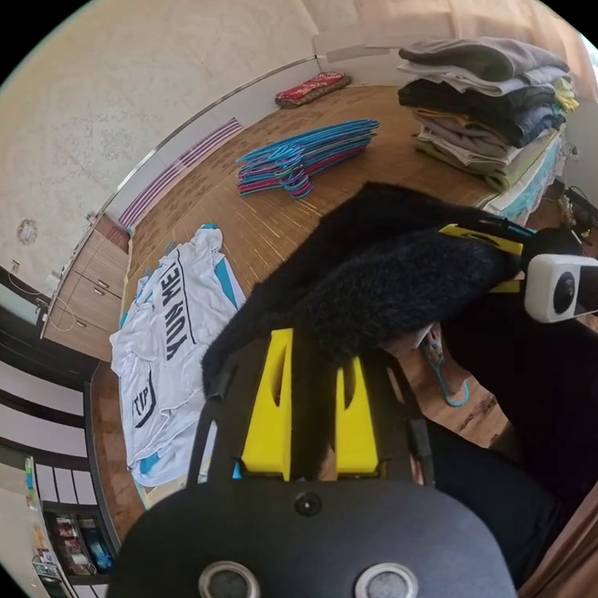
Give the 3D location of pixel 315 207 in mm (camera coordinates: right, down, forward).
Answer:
(39, -234, 544)

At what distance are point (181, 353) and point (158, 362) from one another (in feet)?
0.303

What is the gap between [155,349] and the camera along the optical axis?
0.541m

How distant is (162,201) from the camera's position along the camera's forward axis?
1510mm

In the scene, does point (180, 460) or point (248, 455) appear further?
point (180, 460)

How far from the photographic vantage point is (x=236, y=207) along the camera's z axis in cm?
74.7

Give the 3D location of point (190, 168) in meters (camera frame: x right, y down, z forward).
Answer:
(-0.894, -1.088, 1.566)

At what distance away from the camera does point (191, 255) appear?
26.16 inches

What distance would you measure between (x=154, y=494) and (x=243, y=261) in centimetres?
64.3

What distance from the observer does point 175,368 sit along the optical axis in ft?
1.542

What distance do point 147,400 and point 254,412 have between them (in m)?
0.596

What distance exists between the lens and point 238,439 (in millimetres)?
62

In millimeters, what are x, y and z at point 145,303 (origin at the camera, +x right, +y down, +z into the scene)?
(-550, 0, 693)

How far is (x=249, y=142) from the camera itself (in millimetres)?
1257

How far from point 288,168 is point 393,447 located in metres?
0.580

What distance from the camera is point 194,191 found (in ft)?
3.830

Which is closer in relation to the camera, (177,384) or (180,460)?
(180,460)

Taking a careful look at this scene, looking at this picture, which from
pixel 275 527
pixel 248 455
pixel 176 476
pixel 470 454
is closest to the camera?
pixel 275 527

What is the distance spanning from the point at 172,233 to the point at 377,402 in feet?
3.759

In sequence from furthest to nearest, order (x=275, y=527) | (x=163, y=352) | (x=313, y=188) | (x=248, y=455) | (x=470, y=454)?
(x=313, y=188) → (x=163, y=352) → (x=470, y=454) → (x=248, y=455) → (x=275, y=527)

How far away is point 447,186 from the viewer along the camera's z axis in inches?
16.32

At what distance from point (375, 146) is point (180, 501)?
0.850 meters

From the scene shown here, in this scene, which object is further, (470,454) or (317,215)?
(317,215)
